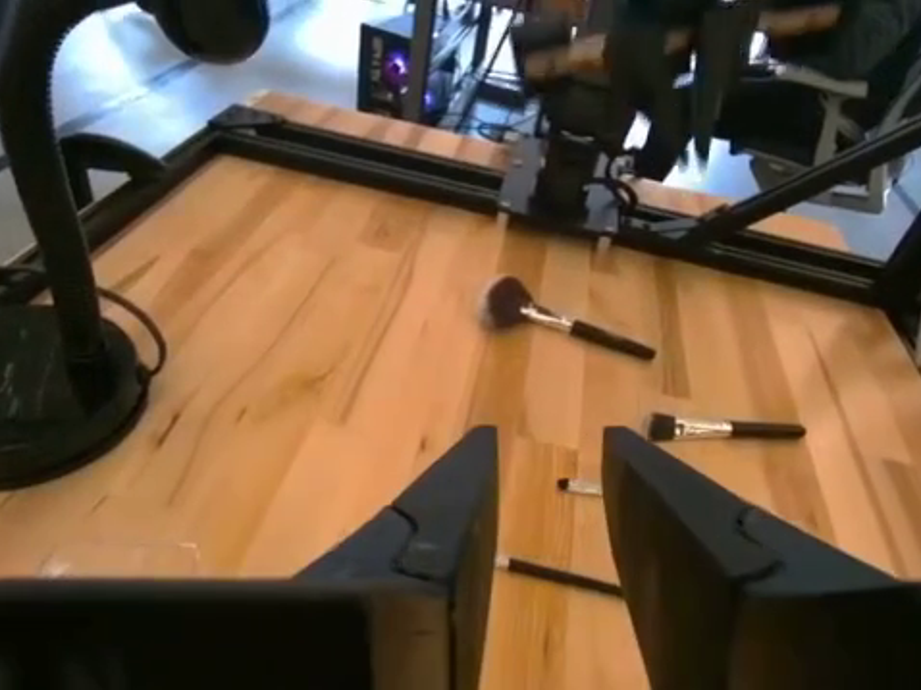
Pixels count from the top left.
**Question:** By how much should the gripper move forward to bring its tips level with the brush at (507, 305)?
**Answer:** About 0.41 m

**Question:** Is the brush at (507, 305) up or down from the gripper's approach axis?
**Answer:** Down

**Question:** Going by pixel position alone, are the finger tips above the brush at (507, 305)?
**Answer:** No

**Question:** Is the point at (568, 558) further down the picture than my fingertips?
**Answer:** Yes

